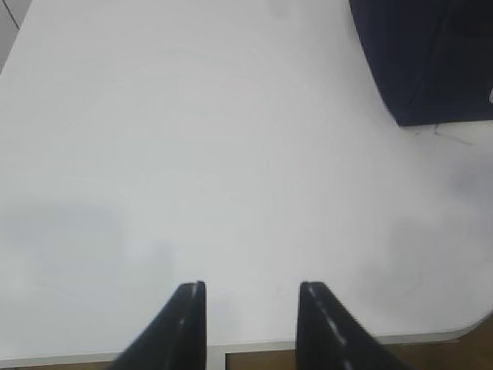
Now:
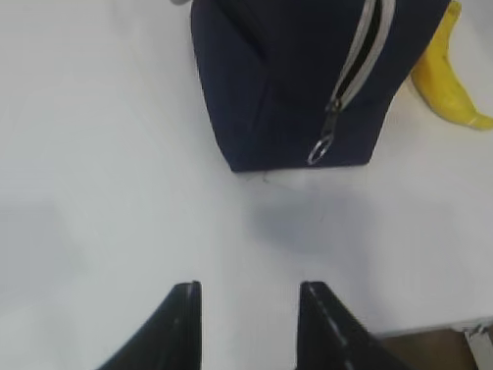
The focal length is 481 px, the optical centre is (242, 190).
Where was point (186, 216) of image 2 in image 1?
[353, 169]
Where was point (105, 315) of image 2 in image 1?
[279, 255]
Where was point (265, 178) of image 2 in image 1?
[436, 131]
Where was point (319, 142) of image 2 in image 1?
out of view
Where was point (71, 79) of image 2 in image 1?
[238, 57]
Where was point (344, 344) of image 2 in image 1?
on the gripper
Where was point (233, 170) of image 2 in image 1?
[400, 124]
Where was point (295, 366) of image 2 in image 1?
[486, 315]
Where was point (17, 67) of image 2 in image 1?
[193, 51]
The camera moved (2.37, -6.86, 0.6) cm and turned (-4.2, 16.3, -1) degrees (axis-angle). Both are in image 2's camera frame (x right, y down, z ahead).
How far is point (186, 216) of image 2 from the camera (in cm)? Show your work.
Same point in image 1: (353, 169)
Lens distortion: small
Without the rotation = (353, 169) rotated by (4.2, -16.3, 1) degrees = (215, 135)
Shift in y = 135 - 216 = -81 px
Pixels from centre = 135 - 190 = -55 px
Depth = (focal length × move down - pixels from centre × move ahead) / shift = (481 × (-6.86) - (-55) × 0.6) / (-81) = (-3299.66 - (-33)) / (-81) = -3266.66 / (-81) = 40.3 cm
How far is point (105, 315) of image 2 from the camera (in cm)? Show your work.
Same point in image 1: (279, 255)
Lens distortion: small
Without the rotation = (279, 255) rotated by (4.2, -16.3, 1) degrees = (140, 219)
Shift in y = 219 - 315 = -96 px
Pixels from centre = 219 - 190 = 29 px
Depth = (focal length × move down - pixels from centre × move ahead) / shift = (481 × (-6.86) - 29 × 0.6) / (-96) = (-3299.66 - 17.4) / (-96) = -3317.06 / (-96) = 34.6 cm
